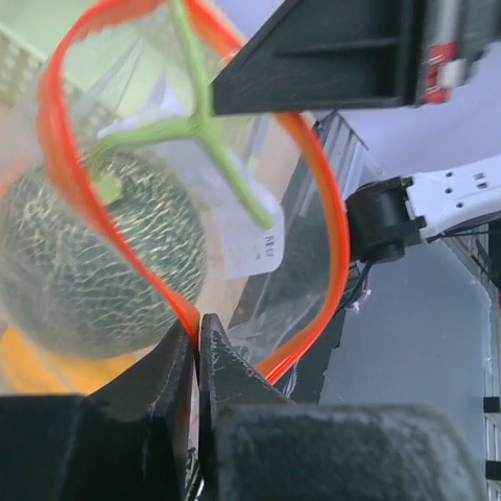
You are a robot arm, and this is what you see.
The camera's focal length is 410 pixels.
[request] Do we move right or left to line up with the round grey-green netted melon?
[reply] left
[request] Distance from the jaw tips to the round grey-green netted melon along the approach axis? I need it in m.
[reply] 0.035 m
